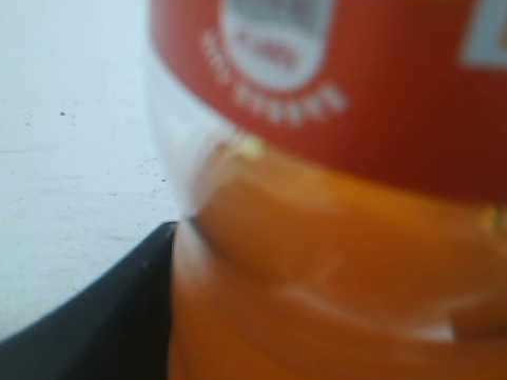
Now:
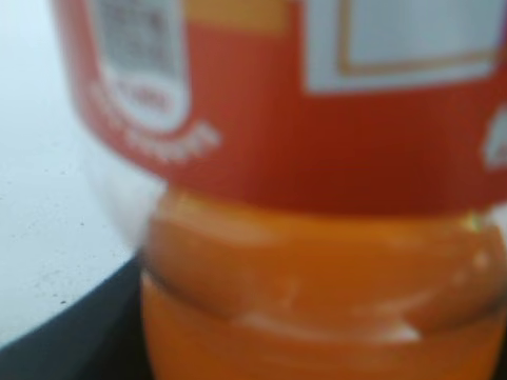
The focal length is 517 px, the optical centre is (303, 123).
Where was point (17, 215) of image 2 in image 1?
[115, 124]
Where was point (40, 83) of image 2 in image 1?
[115, 25]
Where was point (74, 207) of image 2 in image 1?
[161, 124]
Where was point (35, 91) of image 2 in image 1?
[111, 31]
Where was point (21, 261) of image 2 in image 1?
[126, 157]
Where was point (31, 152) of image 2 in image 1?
[117, 78]
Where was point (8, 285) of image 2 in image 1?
[119, 172]
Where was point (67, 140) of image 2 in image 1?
[146, 74]
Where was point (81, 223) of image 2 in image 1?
[169, 137]
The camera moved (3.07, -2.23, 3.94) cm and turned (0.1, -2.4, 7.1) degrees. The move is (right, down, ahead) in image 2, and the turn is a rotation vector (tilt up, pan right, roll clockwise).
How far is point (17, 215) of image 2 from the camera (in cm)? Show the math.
Match in image 1: (115, 124)
Lens distortion: small
Corrected for the turn = (115, 124) rotated by (-0.1, 2.4, -7.1) degrees = (141, 146)
Parallax in x = 141 - 17 = 124 px
Pixels from centre = 141 - 303 = -162 px
Depth = (focal length * move right - pixels from centre * move ahead) / parallax = (517 * 3.07 - (-162) * 3.94) / 124 = (1587.19 - (-638.28)) / 124 = 2225.47 / 124 = 17.9 cm
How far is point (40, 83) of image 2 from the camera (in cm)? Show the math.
Match in image 1: (115, 25)
Lens distortion: small
Corrected for the turn = (115, 25) rotated by (-0.1, 2.4, -7.1) degrees = (129, 50)
Parallax in x = 129 - 40 = 89 px
Pixels from centre = 129 - 303 = -174 px
Depth = (focal length * move right - pixels from centre * move ahead) / parallax = (517 * 3.07 - (-174) * 3.94) / 89 = (1587.19 - (-685.56)) / 89 = 2272.75 / 89 = 25.5 cm
